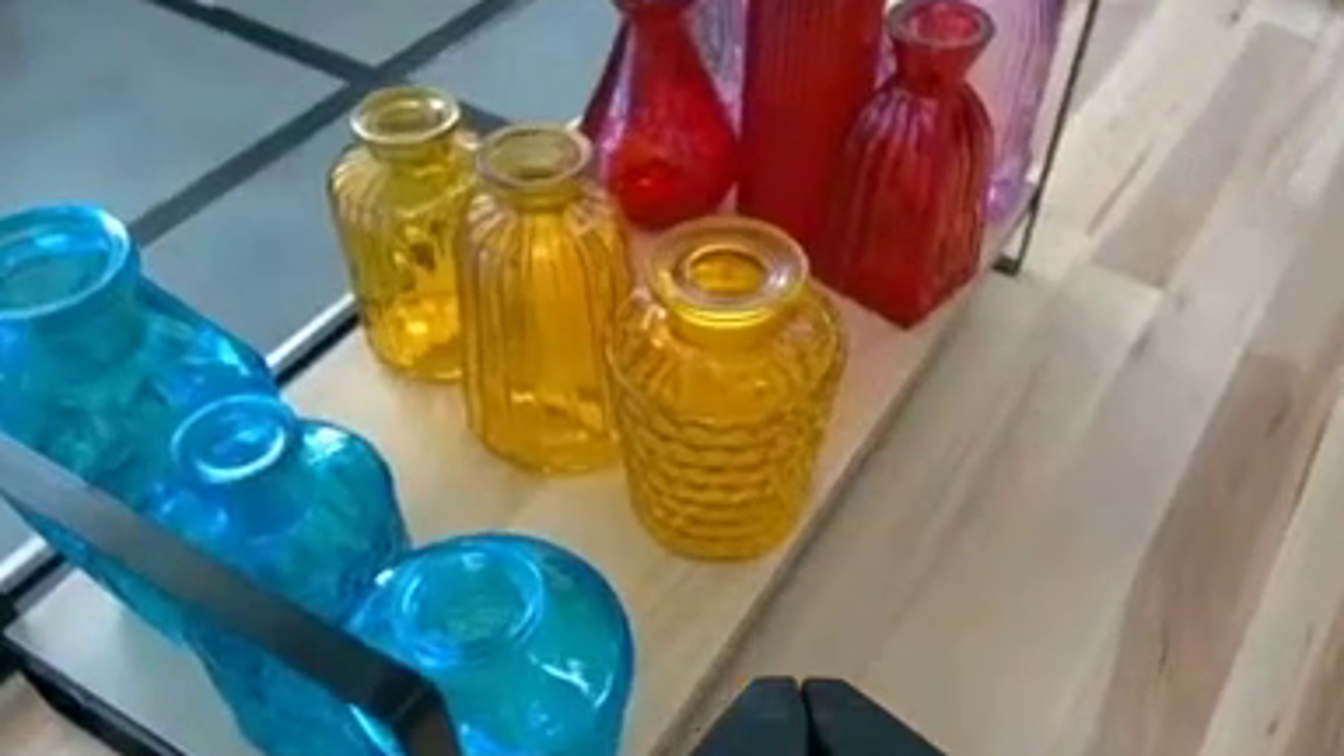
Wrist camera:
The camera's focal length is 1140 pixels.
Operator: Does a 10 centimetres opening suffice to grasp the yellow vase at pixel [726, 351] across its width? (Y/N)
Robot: Y
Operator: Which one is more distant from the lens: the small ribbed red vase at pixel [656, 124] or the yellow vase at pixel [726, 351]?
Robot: It would be the small ribbed red vase.
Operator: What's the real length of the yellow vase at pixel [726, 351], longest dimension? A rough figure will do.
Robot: Probably 11 centimetres.
